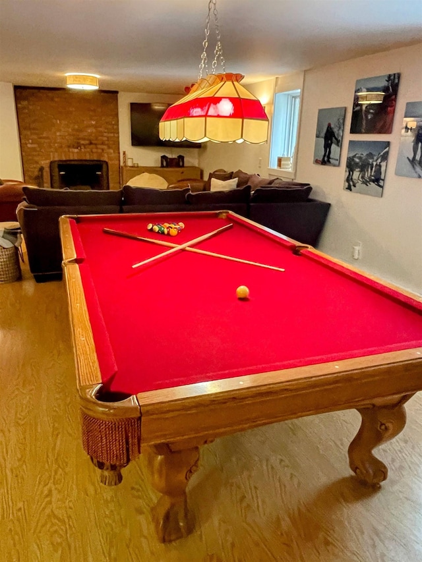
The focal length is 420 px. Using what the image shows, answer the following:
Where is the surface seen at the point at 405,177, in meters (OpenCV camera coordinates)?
(1.83, -0.97, 3.91)

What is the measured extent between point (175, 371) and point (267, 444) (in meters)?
1.06

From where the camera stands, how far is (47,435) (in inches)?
78.2

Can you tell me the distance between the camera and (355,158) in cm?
454

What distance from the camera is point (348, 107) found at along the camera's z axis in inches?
181

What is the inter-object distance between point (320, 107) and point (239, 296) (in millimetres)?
4166

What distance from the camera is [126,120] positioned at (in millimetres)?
8508

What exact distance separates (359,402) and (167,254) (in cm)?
135

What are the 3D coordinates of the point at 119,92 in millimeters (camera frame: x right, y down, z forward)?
(-1820, -3758, 8281)

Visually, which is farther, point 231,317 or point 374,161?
point 374,161

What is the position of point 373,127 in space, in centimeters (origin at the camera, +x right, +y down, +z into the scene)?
(165, -156, 422)

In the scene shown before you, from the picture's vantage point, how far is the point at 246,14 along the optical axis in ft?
9.69

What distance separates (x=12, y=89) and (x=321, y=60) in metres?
5.80

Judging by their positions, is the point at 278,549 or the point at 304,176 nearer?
the point at 278,549

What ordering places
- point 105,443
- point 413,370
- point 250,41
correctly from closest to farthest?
point 105,443
point 413,370
point 250,41

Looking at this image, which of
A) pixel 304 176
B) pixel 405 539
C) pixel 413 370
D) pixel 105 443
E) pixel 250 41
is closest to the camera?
pixel 105 443

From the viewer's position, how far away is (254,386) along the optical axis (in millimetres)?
1111

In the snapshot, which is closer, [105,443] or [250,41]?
[105,443]

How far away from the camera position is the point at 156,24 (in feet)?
10.7

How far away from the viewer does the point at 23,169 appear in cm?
820

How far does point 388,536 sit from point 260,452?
618 millimetres

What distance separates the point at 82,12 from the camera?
304cm

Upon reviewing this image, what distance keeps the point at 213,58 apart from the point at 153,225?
2661 millimetres
